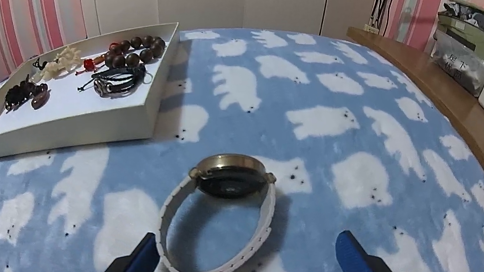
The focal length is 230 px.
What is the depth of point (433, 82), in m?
0.357
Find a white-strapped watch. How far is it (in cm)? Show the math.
Position in the image: (224, 176)
Opposite edges: (179, 183), (252, 256)
Apparent size = √((252 − 179)² + (256 − 183)²) = 103 px
Real size ≈ 5.3 cm
Depth = focal length × real size ÷ apparent size = 230 × 5.3 ÷ 103 = 11.8 cm
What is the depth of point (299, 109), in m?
0.214
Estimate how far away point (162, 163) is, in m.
0.161
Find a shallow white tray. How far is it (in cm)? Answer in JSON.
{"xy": [73, 118], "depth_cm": 13.9}
